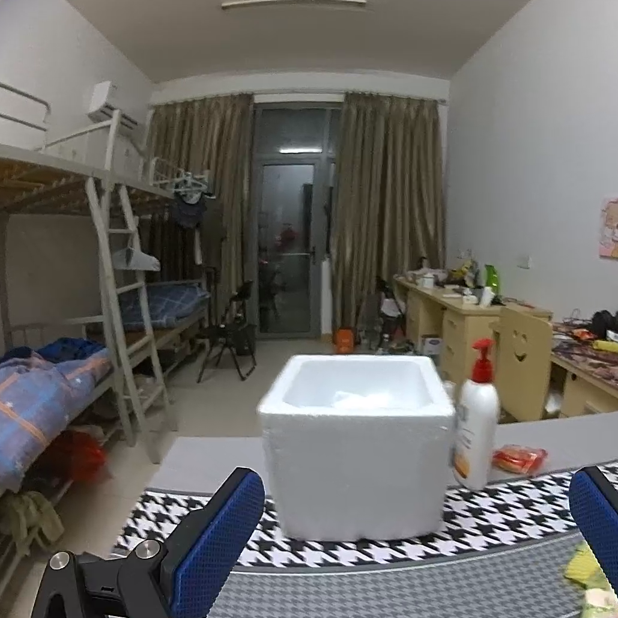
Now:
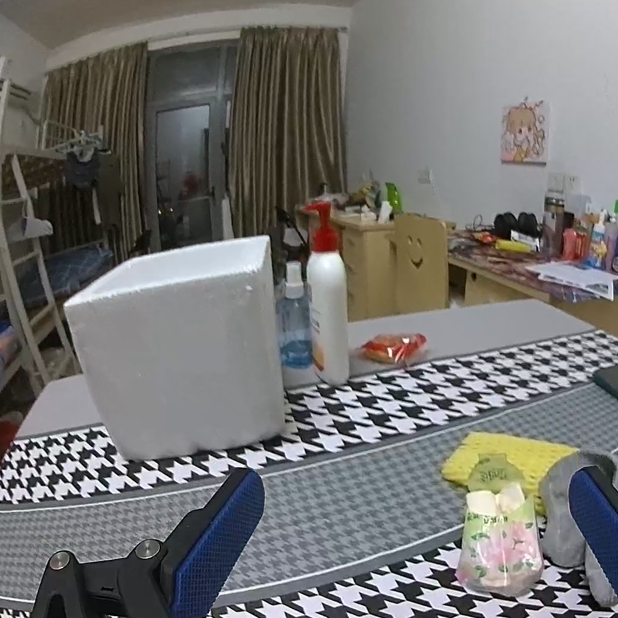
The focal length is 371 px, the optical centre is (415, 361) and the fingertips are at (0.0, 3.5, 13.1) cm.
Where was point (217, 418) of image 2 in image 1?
[385, 515]
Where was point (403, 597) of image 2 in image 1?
out of view
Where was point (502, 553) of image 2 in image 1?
out of view
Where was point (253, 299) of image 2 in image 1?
[446, 436]
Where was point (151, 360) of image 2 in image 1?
[341, 468]
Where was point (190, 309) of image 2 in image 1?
[388, 436]
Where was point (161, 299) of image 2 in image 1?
[365, 426]
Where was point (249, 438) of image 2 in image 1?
[408, 533]
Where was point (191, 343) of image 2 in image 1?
[382, 461]
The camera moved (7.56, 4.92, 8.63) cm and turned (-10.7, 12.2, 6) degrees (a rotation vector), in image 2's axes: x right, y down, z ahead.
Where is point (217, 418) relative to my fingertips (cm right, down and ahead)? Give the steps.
Match in image 1: (385, 515)
Lens distortion: too large to triangulate
Estimated depth: about 27.7 cm
Right of the camera: about -16.7 cm
Down from the camera: about 4.8 cm
From the fingertips = (right, down, depth) - fingertips = (-16.7, 4.8, 27.7) - (0.0, 3.5, 13.1) = (-16.7, 1.3, 14.6) cm
Between the fingers? no
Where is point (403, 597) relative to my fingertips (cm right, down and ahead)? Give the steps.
Match in image 1: out of view, so can't triangulate
Estimated depth: about 19.1 cm
Right of the camera: about -0.7 cm
Down from the camera: about 14.3 cm
From the fingertips = (right, down, depth) - fingertips = (-0.7, 14.3, 19.1) - (0.0, 3.5, 13.1) = (-0.7, 10.8, 6.0) cm
Between the fingers? no
